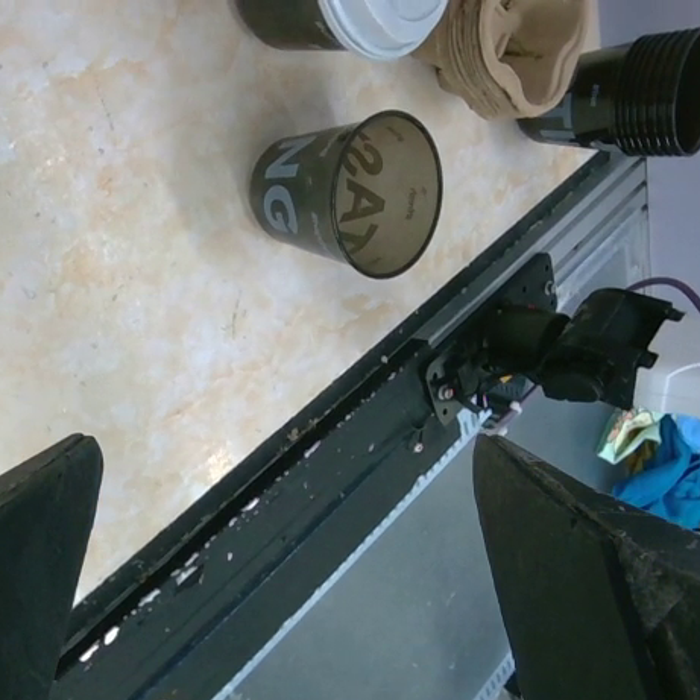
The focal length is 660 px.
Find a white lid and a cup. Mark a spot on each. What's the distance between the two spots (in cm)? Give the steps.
White lid: at (383, 29), depth ≈ 31.0 cm
Cup: at (312, 208), depth ≈ 34.9 cm
Offset in the image plane ≈ 8.3 cm
Depth offset = 34.9 - 31.0 = 3.9 cm
Straight-line distance = √(offset in the image plane² + depth offset²) = √(8.3² + 3.9²) = 9.2 cm
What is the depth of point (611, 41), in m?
0.690
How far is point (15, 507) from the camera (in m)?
0.102
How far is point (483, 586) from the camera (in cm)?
71.6
